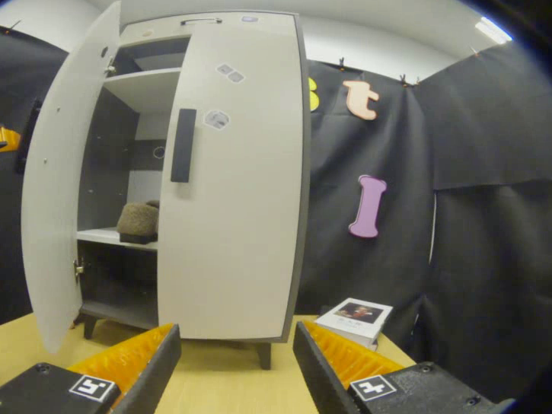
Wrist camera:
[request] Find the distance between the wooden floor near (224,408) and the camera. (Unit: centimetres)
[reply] Its depth is about 28.6 cm.
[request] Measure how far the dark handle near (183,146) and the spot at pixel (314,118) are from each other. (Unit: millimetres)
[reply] The distance is about 855 mm.
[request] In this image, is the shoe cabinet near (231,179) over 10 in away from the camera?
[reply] yes
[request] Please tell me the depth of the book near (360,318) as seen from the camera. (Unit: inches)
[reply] I'd estimate 23.5 in.
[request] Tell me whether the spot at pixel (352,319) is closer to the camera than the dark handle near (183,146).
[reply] no
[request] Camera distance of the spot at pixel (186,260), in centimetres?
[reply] That's 39.9 cm.
